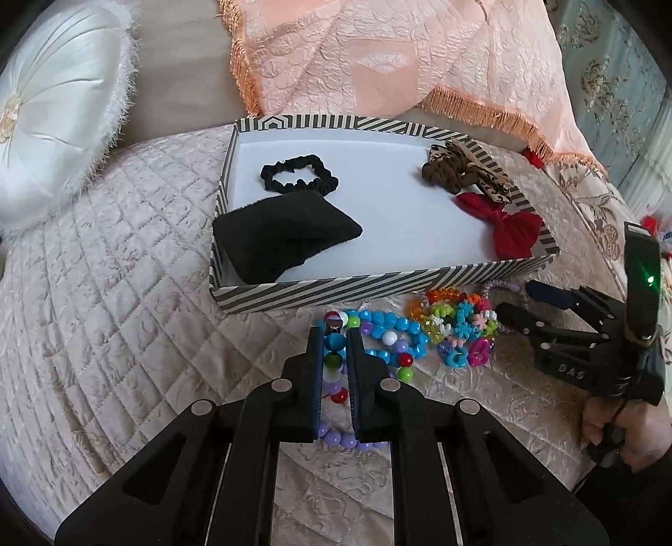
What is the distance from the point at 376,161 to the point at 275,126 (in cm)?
12.8

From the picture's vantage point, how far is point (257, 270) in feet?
0.49

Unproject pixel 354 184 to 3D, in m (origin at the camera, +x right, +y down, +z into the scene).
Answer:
(0.022, -0.093, 0.251)

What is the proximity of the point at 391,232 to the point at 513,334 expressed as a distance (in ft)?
0.47

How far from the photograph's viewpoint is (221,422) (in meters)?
0.06

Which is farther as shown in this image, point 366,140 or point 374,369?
point 366,140

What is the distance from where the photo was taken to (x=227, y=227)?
14.2 centimetres

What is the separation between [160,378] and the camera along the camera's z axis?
0.441 ft

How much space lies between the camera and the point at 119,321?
0.15 meters

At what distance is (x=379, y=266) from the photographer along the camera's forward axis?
200mm

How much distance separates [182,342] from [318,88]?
1.231ft

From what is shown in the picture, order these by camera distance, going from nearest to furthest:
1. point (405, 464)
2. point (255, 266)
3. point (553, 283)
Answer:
point (405, 464), point (255, 266), point (553, 283)

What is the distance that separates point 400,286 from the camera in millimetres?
172

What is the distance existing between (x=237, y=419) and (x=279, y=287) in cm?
8.6

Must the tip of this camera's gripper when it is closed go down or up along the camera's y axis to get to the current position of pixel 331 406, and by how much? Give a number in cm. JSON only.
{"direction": "down", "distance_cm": 4.3}

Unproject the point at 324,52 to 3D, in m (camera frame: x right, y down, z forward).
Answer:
(-0.012, -0.321, 0.271)

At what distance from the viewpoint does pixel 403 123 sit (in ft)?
0.95

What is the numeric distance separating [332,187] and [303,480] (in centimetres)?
23.5

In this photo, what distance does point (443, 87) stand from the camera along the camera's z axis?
0.31m

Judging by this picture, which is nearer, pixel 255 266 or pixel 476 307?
pixel 255 266

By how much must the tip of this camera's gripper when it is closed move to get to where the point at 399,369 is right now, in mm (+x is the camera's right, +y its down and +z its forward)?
(42, 23, 19)

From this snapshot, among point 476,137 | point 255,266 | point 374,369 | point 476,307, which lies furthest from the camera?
point 476,137

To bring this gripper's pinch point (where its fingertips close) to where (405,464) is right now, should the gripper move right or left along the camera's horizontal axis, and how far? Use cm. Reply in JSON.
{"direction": "right", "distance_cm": 1.7}

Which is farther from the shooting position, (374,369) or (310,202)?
(310,202)

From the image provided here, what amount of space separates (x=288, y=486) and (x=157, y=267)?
18.8 centimetres

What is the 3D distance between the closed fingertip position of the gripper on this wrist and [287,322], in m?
0.05

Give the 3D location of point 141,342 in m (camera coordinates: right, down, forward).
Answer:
(-0.138, 0.048, 0.145)
